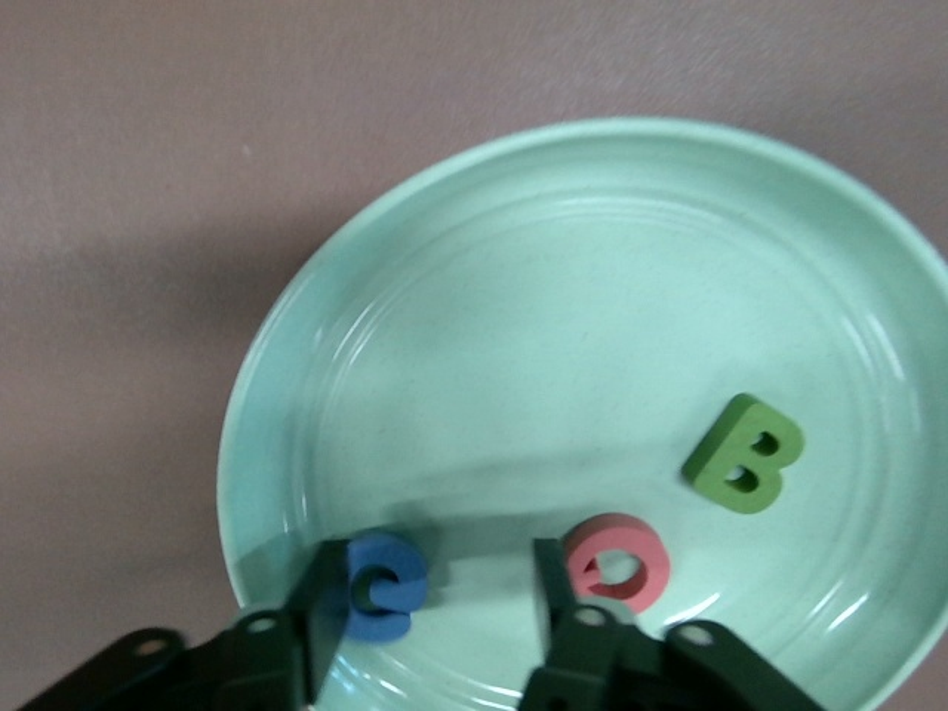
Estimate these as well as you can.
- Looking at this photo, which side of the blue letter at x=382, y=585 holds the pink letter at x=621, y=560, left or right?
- right
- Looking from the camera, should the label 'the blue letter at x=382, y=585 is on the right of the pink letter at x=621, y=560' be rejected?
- yes
